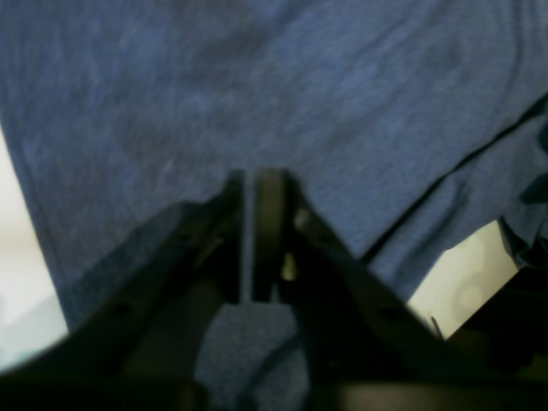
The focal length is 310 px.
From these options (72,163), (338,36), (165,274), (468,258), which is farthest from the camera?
(468,258)

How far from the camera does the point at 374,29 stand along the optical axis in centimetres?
19.5

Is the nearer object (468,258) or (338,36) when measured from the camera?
(338,36)

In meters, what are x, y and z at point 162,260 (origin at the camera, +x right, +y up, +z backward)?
(-0.028, -0.014, -0.077)

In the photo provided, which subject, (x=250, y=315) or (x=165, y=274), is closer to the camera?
(x=165, y=274)

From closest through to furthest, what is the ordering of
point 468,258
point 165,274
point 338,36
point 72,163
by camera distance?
point 165,274 < point 72,163 < point 338,36 < point 468,258

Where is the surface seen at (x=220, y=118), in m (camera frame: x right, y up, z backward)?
(-0.026, 0.041, -0.148)

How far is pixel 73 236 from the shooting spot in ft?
0.394

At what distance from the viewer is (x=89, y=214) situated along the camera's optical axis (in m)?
0.122

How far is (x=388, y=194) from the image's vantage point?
0.682 ft

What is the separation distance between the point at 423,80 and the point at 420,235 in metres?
0.108

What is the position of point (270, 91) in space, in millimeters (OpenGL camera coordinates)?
(-2, 58, -160)

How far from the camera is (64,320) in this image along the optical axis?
4.72 inches

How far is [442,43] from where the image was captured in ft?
0.758

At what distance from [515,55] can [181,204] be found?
0.330 metres

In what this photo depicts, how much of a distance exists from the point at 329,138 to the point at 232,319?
0.112m

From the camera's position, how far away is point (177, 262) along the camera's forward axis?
0.250 ft

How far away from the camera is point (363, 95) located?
0.193 metres

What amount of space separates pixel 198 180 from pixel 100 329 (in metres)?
0.094

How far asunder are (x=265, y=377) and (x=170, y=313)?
0.116 metres

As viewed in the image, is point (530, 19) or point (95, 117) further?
point (530, 19)

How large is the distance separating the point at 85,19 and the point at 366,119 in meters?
0.153

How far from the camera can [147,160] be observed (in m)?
0.132
